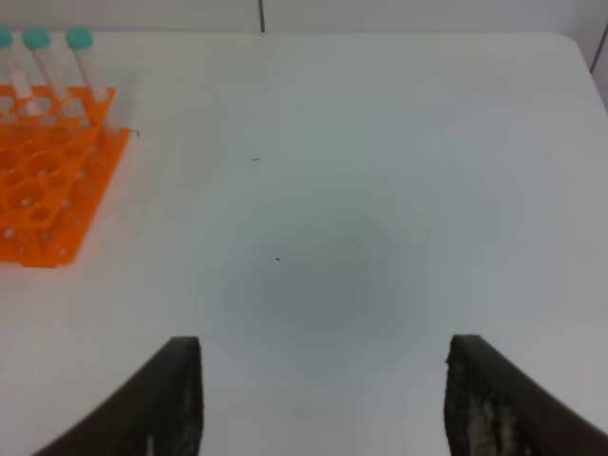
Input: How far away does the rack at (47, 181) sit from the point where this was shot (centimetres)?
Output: 44.3 cm
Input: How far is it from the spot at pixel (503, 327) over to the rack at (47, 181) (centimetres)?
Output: 35.6 cm
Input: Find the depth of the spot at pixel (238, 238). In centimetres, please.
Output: 47.6 cm
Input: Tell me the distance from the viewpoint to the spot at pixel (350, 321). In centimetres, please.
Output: 42.4 cm
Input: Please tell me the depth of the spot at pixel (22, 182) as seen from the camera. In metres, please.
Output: 0.441 m
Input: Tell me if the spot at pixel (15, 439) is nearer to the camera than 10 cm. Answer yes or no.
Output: yes
